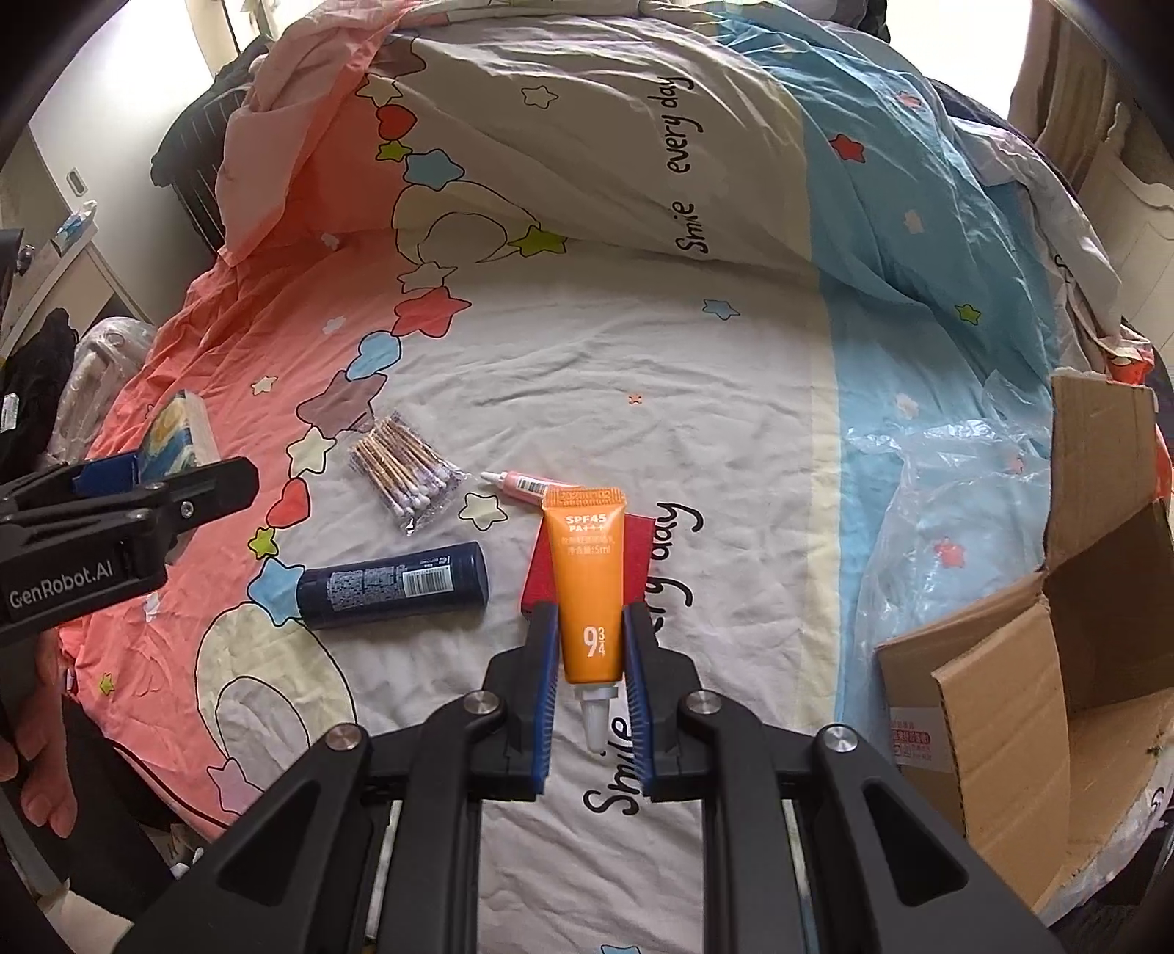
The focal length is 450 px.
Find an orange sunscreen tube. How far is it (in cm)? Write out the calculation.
Pixel: (585, 518)
Endpoints: (580, 705), (584, 488)
Span in pixels = sqrt((584 - 580)**2 + (705 - 488)**2) = 217 px
Real span ~ 6.3 cm
Distance = focal length * real span / span in pixels = 450 * 6.3 / 217 = 13.1 cm
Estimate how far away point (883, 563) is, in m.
0.26
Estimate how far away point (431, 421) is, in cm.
34.5
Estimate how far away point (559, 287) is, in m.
0.41
